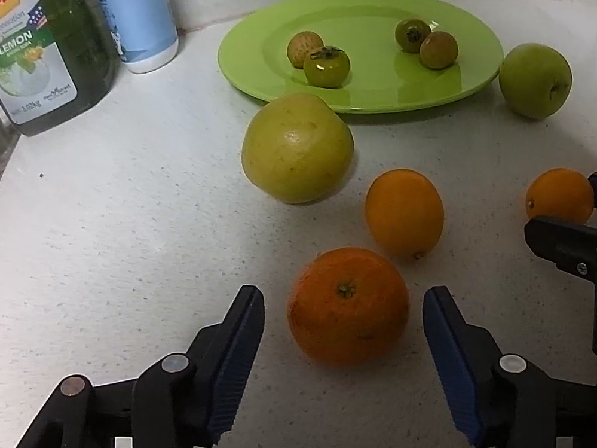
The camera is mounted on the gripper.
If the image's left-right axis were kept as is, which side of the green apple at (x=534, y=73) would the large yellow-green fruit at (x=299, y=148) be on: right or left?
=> left
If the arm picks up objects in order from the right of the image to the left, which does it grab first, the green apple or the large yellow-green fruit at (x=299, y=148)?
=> the green apple
